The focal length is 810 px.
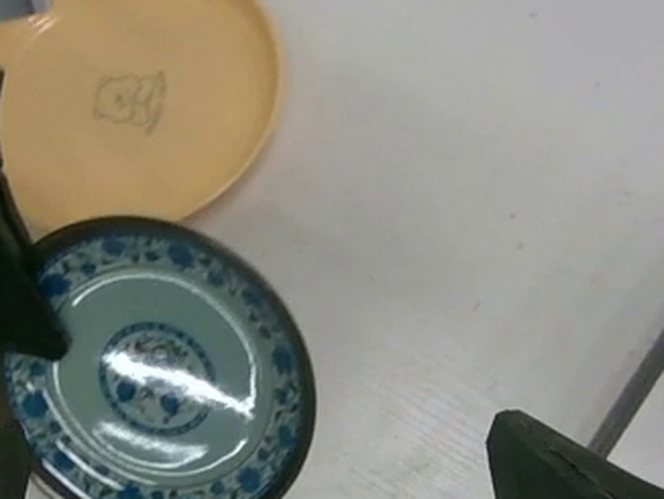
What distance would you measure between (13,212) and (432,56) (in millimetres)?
288

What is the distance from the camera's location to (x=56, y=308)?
334mm

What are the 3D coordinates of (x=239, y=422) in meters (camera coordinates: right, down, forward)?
(-0.040, 0.075, 0.342)

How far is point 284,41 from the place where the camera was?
0.517 m

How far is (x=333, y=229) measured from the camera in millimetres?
471

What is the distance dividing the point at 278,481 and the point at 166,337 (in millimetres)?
78

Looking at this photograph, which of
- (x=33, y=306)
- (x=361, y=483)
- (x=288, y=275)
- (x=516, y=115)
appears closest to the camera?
(x=33, y=306)

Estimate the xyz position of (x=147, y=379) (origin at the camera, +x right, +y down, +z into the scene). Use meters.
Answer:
(-0.080, 0.057, 0.343)

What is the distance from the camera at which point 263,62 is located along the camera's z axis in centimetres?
49.7

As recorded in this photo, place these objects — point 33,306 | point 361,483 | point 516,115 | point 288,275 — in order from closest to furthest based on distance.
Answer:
point 33,306
point 361,483
point 288,275
point 516,115

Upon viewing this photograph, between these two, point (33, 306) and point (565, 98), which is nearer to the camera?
point (33, 306)

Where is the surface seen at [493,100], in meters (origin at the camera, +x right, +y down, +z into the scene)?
(0.097, -0.088, 0.502)

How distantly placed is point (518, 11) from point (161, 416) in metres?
0.343

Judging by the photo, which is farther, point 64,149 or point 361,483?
point 64,149

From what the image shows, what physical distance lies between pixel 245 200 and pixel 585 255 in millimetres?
197

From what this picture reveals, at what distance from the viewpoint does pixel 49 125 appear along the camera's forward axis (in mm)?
491

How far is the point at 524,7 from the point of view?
52.6 cm

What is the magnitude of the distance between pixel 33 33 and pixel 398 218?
0.259m

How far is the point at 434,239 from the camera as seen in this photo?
468 millimetres

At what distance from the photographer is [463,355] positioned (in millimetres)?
443

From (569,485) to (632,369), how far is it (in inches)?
14.20

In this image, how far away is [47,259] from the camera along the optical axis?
0.326m

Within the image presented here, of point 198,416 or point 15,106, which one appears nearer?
point 198,416
